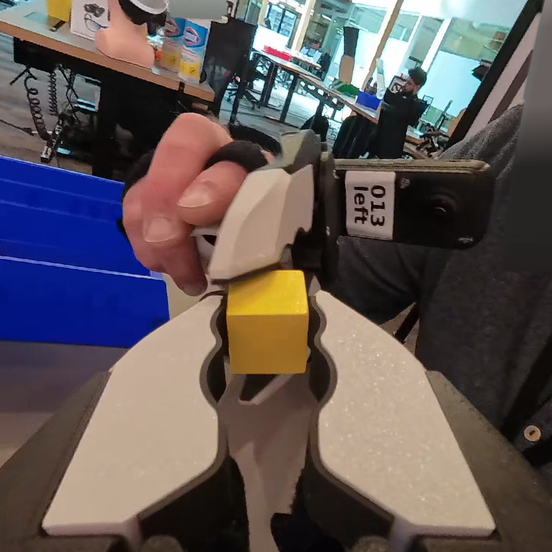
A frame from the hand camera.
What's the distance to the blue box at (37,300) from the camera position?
36.0 cm.

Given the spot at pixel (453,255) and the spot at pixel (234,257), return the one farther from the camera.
The spot at pixel (453,255).

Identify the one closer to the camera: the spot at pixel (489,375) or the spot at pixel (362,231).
The spot at pixel (362,231).

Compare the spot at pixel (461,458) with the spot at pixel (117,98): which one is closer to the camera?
The spot at pixel (461,458).

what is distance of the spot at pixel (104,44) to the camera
154.9 cm.

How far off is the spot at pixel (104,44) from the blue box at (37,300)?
149.7 cm.

